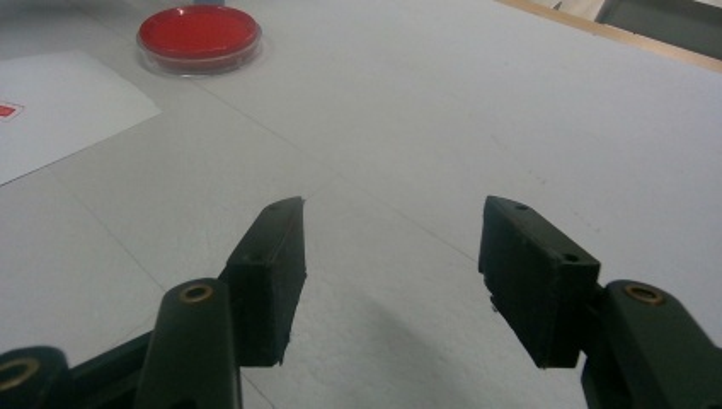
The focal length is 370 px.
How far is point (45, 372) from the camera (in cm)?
5.2
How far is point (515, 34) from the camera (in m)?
0.315
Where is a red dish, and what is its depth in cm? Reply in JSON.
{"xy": [200, 34], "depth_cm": 24.3}
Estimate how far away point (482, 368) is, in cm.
12.7
